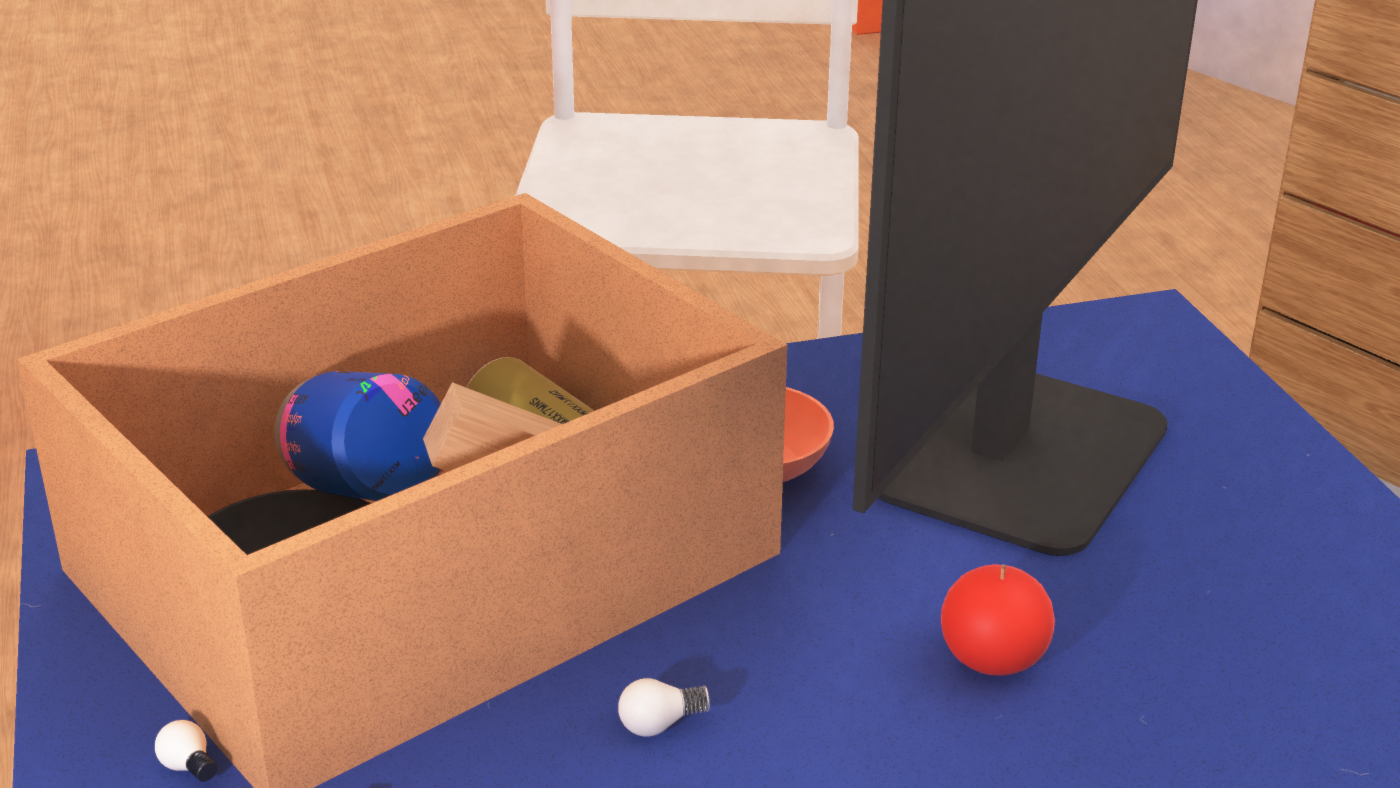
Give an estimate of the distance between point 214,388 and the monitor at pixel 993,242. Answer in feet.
~2 ft
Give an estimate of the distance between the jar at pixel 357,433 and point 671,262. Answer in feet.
~4 ft
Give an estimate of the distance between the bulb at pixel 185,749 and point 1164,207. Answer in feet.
~9 ft
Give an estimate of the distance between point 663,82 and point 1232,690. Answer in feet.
~9 ft
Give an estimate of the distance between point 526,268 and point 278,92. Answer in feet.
~9 ft
